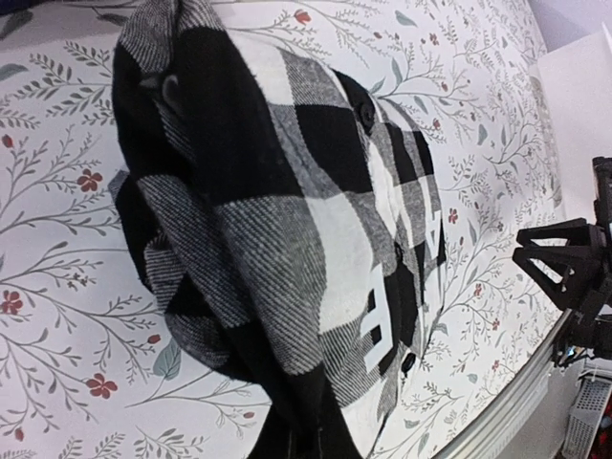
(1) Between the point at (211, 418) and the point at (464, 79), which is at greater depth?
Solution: the point at (464, 79)
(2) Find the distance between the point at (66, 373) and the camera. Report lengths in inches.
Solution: ~5.9 inches
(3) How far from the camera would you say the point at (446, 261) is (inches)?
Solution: ~11.7 inches
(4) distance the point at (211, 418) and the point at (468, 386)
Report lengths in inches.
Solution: ~11.8 inches
